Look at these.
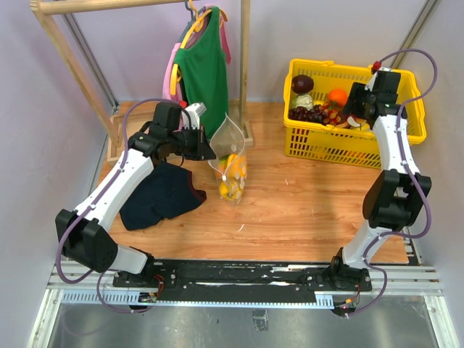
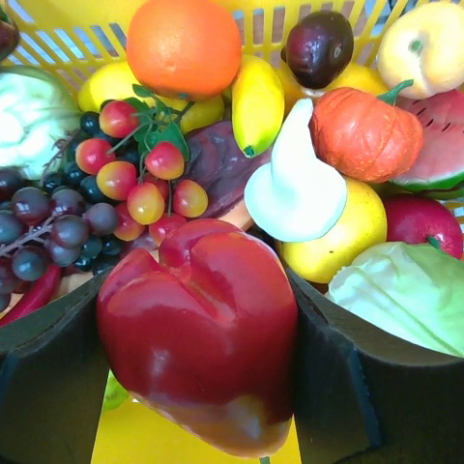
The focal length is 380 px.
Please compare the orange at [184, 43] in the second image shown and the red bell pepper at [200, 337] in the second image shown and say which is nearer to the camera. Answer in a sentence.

From the camera's viewpoint, the closer of the orange at [184, 43] in the second image shown and the red bell pepper at [200, 337] in the second image shown is the red bell pepper.

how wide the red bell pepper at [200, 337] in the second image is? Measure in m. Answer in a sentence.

The red bell pepper at [200, 337] in the second image has a width of 0.055 m.

